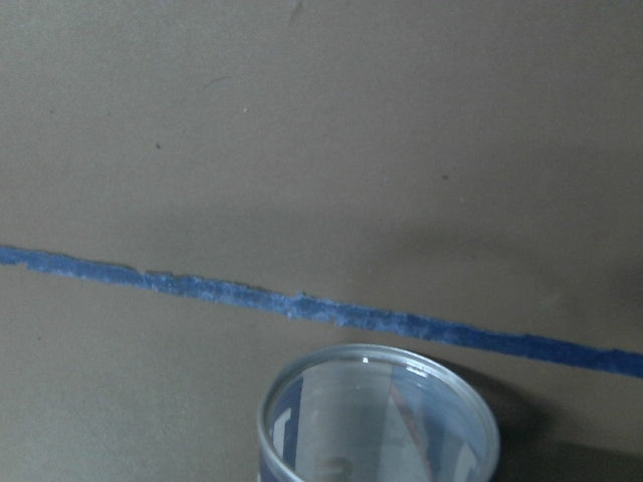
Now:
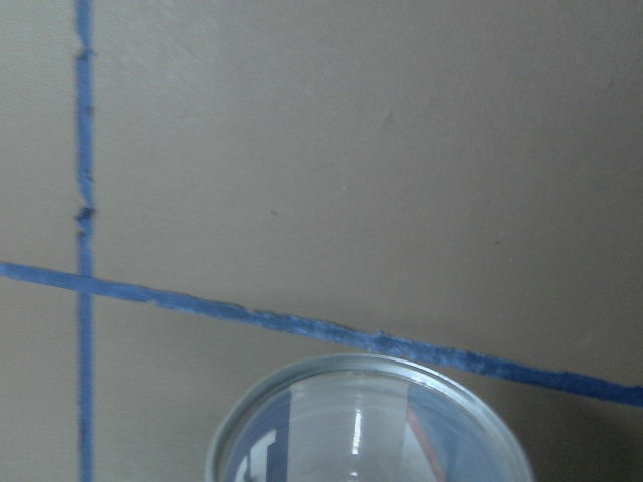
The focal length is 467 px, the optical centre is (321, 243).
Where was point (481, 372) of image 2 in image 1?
[425, 337]
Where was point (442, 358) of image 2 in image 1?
[378, 323]
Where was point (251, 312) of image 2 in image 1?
[143, 274]
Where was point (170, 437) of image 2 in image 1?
[69, 419]
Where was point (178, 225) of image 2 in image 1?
[38, 166]
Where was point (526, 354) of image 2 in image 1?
[480, 316]
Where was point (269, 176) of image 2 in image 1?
[146, 95]
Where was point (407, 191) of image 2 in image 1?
[327, 110]
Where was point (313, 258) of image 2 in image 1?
[213, 204]
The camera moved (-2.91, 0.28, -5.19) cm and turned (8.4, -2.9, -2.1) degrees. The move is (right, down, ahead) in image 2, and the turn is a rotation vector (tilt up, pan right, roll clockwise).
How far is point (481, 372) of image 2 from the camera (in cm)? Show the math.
Same point in image 1: (425, 337)
Lens distortion: small
With the camera's turn undone = (425, 337) rotated by (-8.4, 2.9, 2.1) degrees = (450, 417)
Disparity in y = 417 - 372 = 45 px
Pixels from centre = 417 - 243 = 174 px
Depth = (focal length * move down - pixels from centre * move ahead) / disparity = (467 * 0.28 - 174 * (-5.19)) / 45 = (130.76 - (-903.06)) / 45 = 1033.82 / 45 = 23.0 cm
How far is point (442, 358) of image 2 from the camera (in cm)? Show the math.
Same point in image 1: (378, 323)
Lens distortion: small
With the camera's turn undone = (378, 323) rotated by (-8.4, 2.9, 2.1) degrees = (400, 399)
Disparity in x = 400 - 442 = -42 px
Pixels from centre = 400 - 321 = 79 px
Depth = (focal length * move right - pixels from centre * move ahead) / disparity = (467 * (-2.91) - 79 * (-5.19)) / (-42) = (-1358.97 - (-410.01)) / (-42) = -948.96 / (-42) = 22.6 cm
